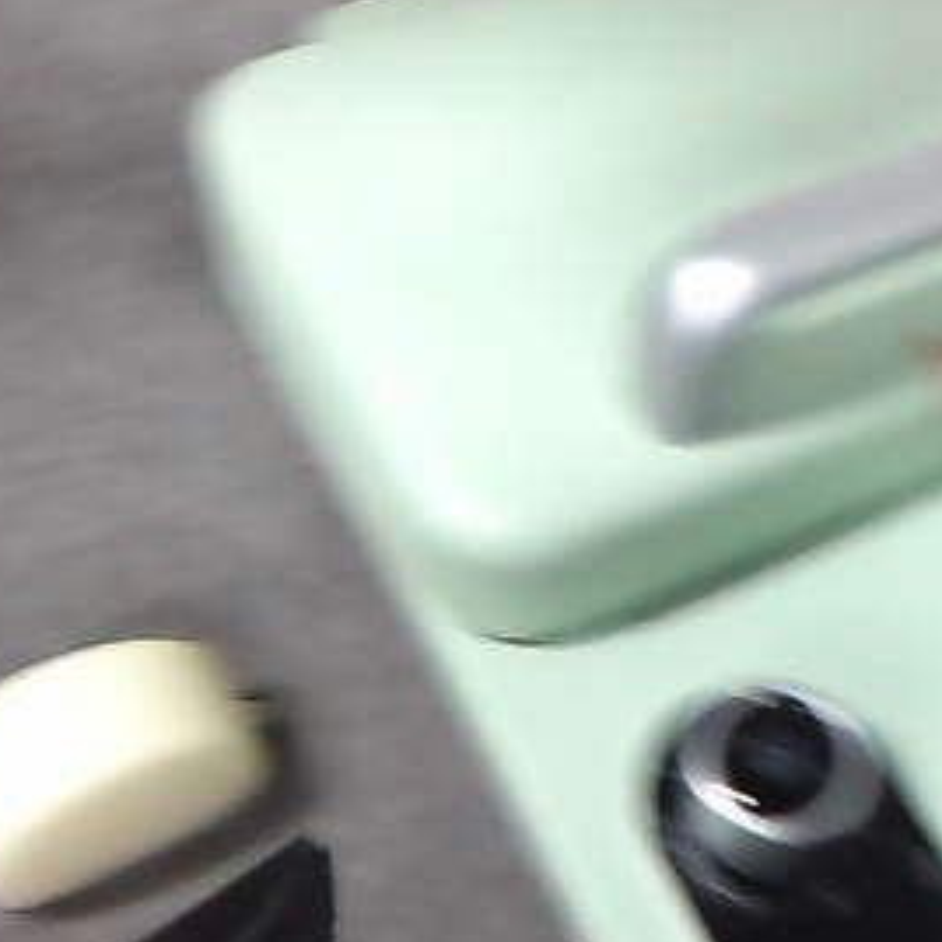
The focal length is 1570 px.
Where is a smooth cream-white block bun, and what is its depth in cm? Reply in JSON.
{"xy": [103, 751], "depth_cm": 32.9}
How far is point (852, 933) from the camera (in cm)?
29.4
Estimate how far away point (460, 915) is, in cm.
35.1
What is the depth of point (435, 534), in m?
0.313
